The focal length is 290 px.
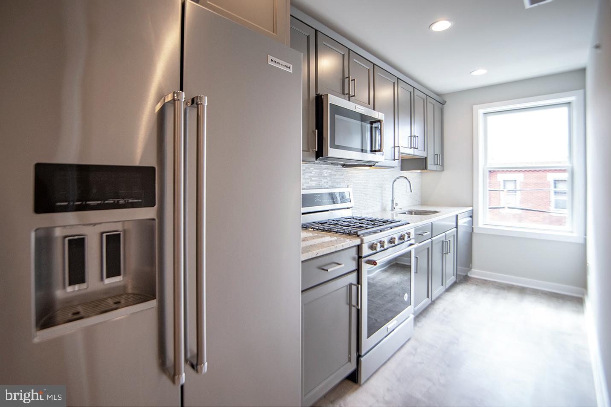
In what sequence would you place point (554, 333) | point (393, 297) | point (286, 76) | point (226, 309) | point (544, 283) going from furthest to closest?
1. point (544, 283)
2. point (554, 333)
3. point (393, 297)
4. point (286, 76)
5. point (226, 309)

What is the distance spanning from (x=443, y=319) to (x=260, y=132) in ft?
8.48

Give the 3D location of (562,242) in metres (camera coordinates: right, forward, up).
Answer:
(2.99, 3.35, -0.45)

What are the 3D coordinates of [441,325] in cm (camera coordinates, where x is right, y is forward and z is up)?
(123, 260, -110)

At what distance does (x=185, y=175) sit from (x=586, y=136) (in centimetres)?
410

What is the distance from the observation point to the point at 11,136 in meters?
0.60

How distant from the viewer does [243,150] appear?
1.01 metres

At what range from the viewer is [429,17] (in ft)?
6.88

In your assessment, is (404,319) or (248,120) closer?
(248,120)

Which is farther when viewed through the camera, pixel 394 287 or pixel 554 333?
pixel 554 333

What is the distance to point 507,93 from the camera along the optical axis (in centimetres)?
364

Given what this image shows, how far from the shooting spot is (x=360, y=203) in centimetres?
302

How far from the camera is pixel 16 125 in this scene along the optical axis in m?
0.61

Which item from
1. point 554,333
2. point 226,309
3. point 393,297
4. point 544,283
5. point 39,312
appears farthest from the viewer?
point 544,283

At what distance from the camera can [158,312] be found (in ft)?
2.68

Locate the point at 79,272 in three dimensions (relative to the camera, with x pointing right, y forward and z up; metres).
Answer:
(-0.57, 0.73, -0.18)

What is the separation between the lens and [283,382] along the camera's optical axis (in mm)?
1190

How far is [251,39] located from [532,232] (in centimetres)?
401

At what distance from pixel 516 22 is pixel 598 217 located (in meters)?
1.57

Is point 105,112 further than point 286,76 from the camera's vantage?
No

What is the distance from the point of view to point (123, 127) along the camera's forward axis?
743 mm

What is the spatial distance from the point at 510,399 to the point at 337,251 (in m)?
1.39

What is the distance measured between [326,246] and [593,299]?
2568 millimetres
